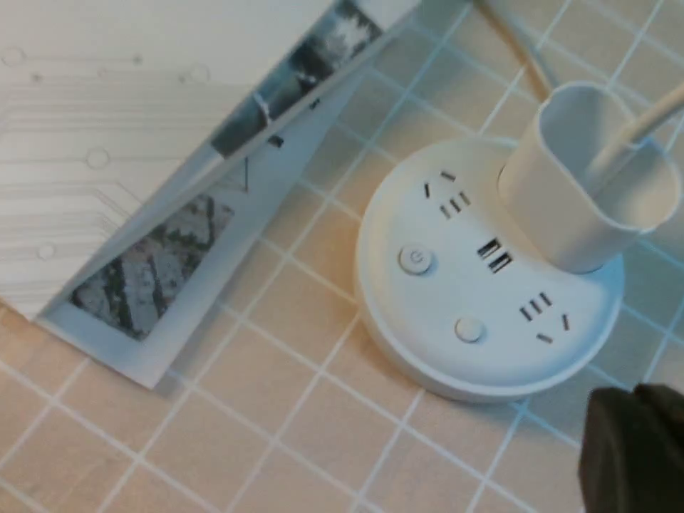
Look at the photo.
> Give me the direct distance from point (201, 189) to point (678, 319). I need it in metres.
Approximately 0.257 m.
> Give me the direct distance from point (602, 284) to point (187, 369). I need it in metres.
Approximately 0.204 m.
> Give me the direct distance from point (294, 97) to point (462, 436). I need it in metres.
Approximately 0.185 m.
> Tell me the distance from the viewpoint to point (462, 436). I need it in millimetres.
314 mm from the camera.
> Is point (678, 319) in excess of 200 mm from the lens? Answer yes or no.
Yes
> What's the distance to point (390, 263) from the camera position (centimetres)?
It's 30.4 cm away.
